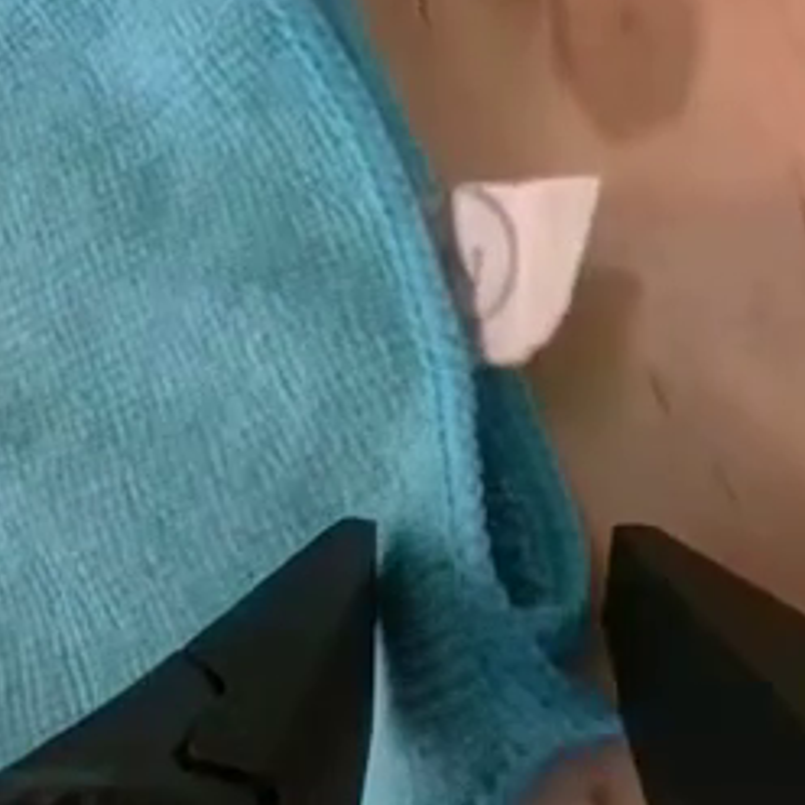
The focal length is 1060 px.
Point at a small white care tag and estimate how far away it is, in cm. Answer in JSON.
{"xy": [524, 264], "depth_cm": 11.1}
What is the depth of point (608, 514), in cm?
10.6
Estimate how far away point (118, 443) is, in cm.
12.1
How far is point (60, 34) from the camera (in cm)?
13.1
